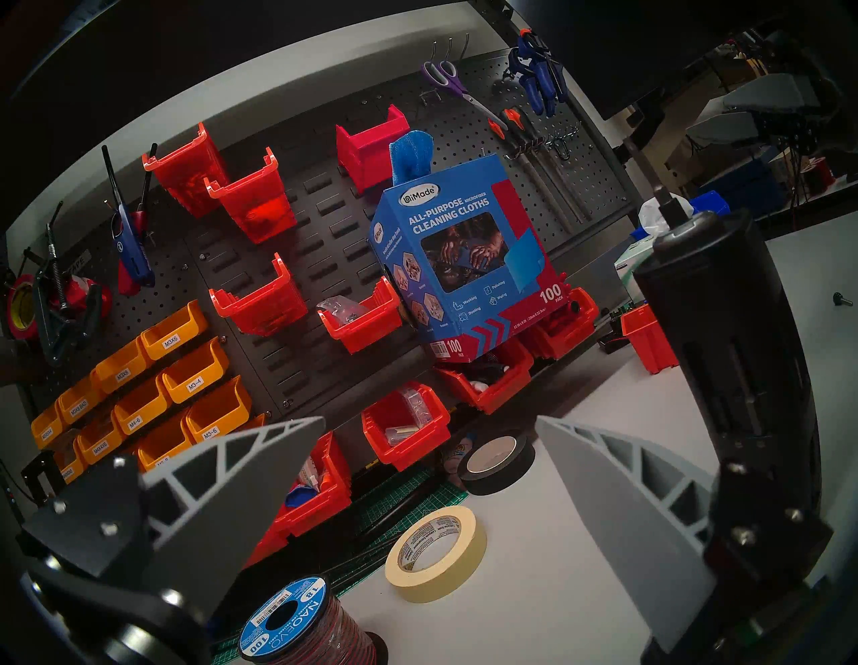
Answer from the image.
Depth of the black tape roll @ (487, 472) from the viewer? 41.3 centimeters
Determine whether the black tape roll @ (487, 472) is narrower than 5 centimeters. no
